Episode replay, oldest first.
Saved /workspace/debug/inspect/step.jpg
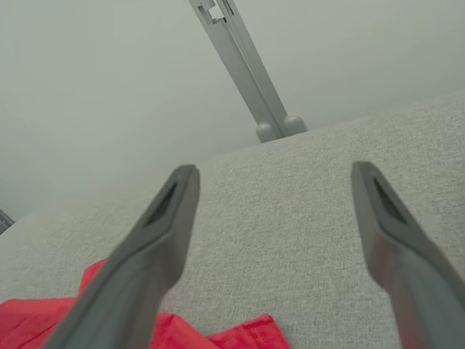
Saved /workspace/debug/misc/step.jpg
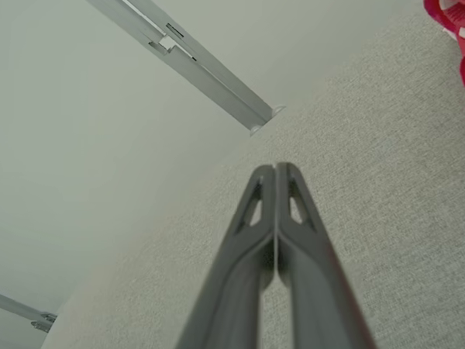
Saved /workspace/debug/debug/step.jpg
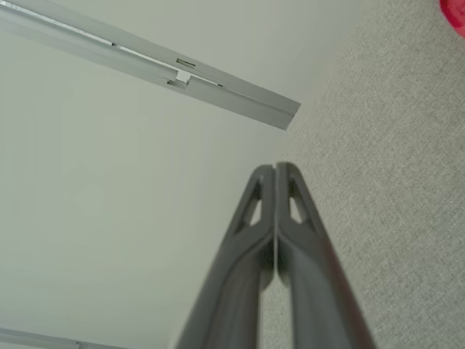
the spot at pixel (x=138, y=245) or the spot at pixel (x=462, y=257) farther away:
spot at pixel (x=138, y=245)
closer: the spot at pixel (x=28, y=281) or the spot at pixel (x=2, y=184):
spot at pixel (x=2, y=184)
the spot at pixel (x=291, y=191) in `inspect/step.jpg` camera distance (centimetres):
36.7
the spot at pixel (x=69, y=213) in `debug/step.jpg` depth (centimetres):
97.1
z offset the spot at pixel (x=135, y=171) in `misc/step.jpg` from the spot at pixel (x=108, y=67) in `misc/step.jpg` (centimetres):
16.3
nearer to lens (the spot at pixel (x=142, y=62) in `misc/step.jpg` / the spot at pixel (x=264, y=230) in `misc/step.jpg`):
spot at pixel (x=264, y=230) in `misc/step.jpg`
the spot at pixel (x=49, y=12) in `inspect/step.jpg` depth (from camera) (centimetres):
77.7
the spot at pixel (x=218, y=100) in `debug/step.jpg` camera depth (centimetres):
76.2
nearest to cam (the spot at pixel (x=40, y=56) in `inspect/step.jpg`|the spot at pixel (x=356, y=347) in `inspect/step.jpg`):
spot at pixel (x=356, y=347) in `inspect/step.jpg`
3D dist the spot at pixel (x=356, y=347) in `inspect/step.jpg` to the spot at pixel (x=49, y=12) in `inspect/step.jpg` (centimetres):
82.6
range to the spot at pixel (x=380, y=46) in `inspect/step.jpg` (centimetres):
62.0
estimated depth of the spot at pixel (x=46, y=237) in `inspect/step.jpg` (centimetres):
57.1
